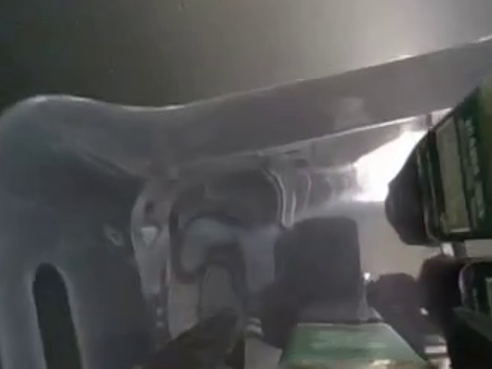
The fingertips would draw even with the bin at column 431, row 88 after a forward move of 11.5 cm.
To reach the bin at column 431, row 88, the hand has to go right.
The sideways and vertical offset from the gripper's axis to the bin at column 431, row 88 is 4.3 cm to the right and 4.5 cm up.
